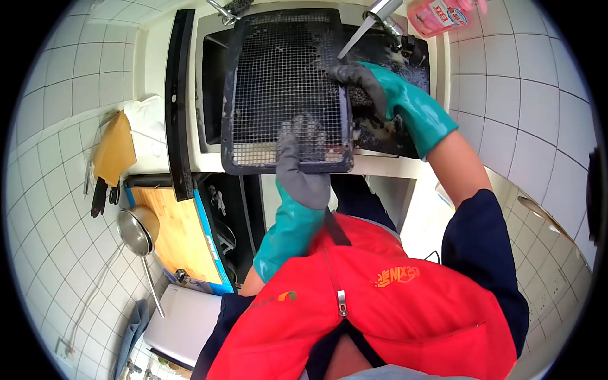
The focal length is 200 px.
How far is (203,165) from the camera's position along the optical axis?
1.778 feet

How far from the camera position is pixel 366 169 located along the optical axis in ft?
1.772

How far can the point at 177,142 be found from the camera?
445 millimetres

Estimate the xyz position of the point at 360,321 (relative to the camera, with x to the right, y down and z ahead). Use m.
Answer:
(0.057, 0.126, 0.163)

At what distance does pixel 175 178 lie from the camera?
0.472m

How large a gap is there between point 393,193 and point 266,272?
0.724m

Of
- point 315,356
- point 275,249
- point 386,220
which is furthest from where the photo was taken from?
point 386,220

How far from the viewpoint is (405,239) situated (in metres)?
0.673

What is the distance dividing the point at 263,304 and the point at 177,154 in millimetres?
464

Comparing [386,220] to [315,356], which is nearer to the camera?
[315,356]

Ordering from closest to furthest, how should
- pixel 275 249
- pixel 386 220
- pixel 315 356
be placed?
pixel 315 356 < pixel 275 249 < pixel 386 220

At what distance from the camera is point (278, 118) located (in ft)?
1.195

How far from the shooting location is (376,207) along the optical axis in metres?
0.707

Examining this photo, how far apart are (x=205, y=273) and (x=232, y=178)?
0.469 m

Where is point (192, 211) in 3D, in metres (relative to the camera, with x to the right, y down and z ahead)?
(-0.359, 0.048, 0.551)

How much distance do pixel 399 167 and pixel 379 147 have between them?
0.432ft

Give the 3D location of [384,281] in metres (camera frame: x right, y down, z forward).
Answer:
(0.102, 0.108, 0.217)

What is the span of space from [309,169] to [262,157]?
0.313 feet

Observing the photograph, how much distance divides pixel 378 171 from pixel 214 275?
2.390 feet

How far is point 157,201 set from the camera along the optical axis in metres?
0.541

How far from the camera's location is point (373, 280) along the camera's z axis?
22.4cm

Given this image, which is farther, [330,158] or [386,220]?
[386,220]
